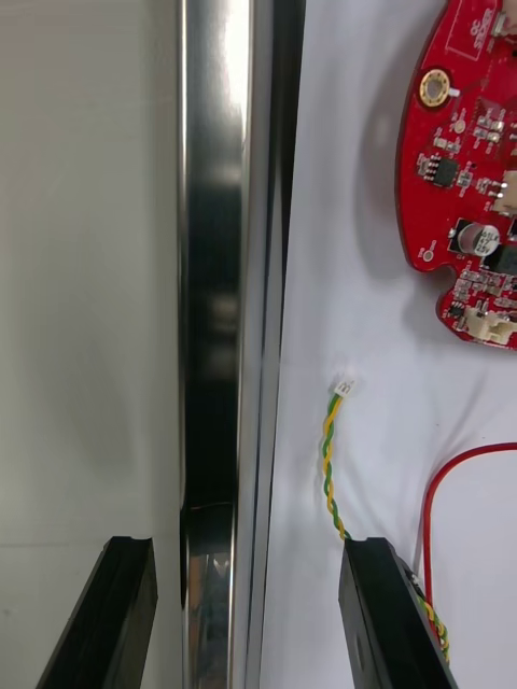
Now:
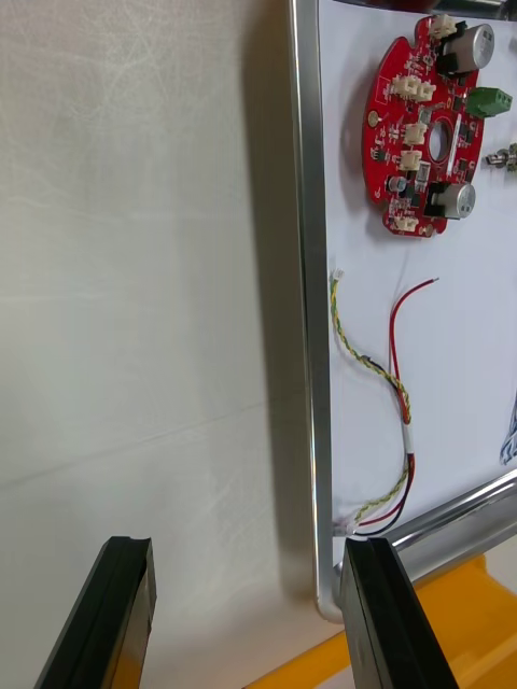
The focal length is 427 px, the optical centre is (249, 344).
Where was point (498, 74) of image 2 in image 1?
out of view
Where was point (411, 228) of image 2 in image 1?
moved
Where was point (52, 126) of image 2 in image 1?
out of view
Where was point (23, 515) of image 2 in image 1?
out of view
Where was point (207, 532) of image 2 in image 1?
out of view
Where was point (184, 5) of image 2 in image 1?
out of view
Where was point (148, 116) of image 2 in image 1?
out of view
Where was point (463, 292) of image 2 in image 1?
out of view
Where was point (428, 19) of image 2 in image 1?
out of view
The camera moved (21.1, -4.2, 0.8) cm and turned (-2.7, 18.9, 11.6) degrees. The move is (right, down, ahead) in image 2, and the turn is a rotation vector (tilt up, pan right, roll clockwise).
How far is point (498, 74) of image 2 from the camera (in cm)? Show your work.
Same point in image 1: out of view, so can't triangulate
Depth by eye ≈ 21.8 cm
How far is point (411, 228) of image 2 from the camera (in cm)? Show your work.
Same point in image 1: it moved, so can't triangulate
Depth by eye ≈ 20.3 cm
